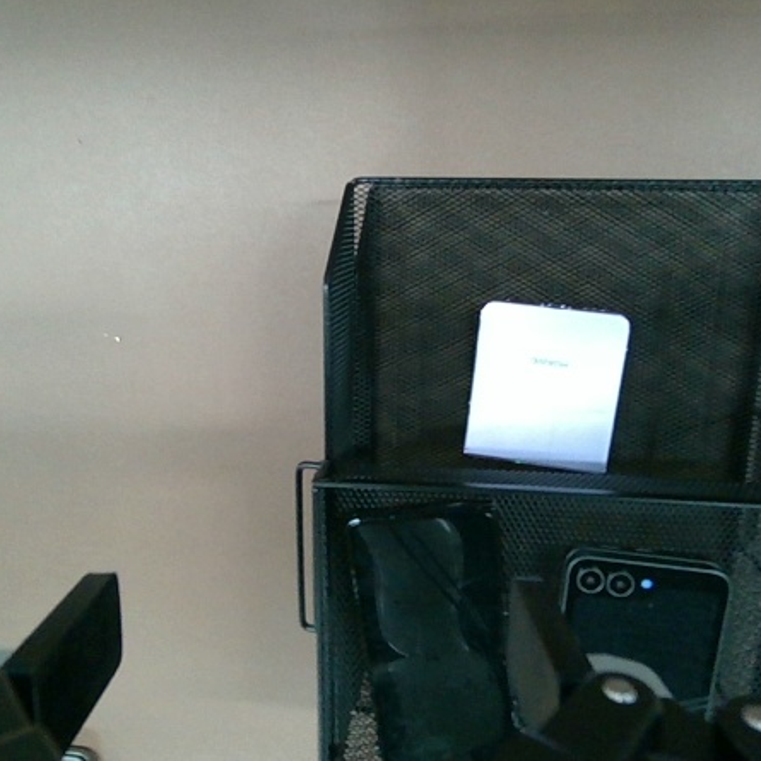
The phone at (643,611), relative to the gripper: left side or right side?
For the phone at (643,611), it's right.
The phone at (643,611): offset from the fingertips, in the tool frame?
The gripper should go 13.8 cm to the right, 7.3 cm down and 12.6 cm forward.
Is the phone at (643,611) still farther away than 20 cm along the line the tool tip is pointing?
No.
